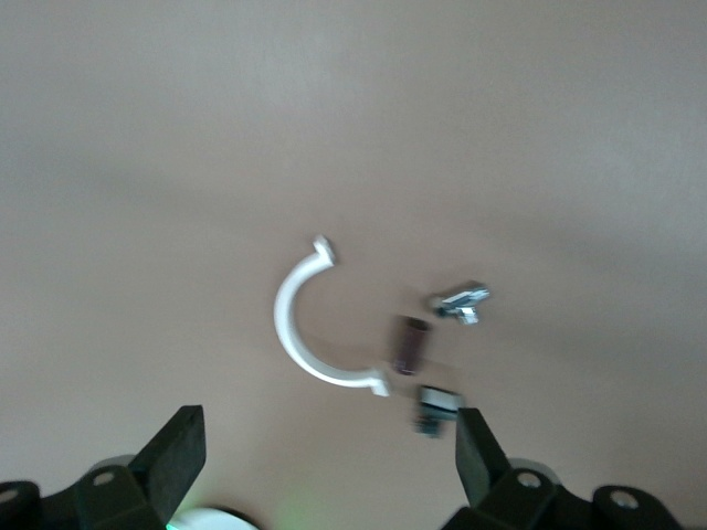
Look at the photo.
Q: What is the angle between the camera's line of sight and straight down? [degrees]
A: 18°
